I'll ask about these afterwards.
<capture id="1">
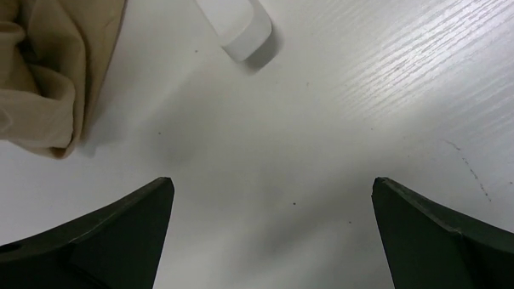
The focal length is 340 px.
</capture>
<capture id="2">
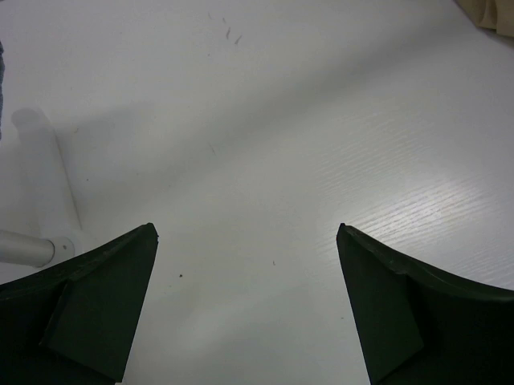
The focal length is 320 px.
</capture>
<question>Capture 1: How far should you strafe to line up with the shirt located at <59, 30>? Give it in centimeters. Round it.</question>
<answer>left: 17 centimeters</answer>
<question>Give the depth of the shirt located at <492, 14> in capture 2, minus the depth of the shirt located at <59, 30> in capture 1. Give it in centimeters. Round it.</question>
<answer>5 centimeters</answer>
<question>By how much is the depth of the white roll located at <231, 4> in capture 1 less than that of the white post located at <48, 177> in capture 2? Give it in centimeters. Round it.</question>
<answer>13 centimeters</answer>
